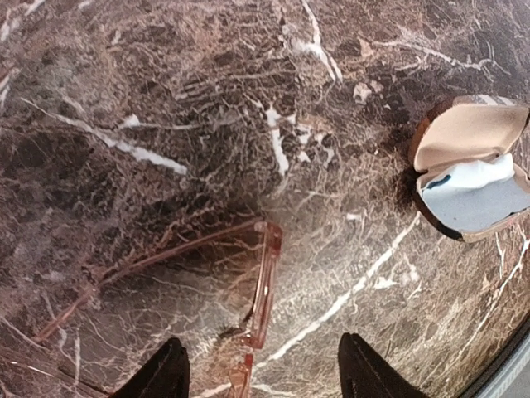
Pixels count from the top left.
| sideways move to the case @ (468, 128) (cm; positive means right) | 14.3 |
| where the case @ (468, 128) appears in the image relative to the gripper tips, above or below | above |
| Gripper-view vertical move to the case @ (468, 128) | up |
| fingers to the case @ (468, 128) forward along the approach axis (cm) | 10.1 |
